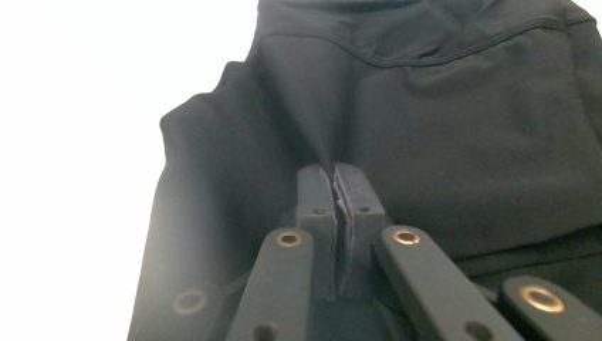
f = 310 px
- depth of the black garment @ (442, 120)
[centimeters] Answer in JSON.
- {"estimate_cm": 15.4}
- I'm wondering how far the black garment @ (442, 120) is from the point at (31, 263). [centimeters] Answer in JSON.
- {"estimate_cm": 21.3}
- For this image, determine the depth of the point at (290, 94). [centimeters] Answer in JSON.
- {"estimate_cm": 15.0}
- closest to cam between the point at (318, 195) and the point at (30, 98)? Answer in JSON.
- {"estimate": "point at (318, 195)"}
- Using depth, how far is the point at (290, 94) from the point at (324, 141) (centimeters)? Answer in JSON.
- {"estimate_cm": 3.2}
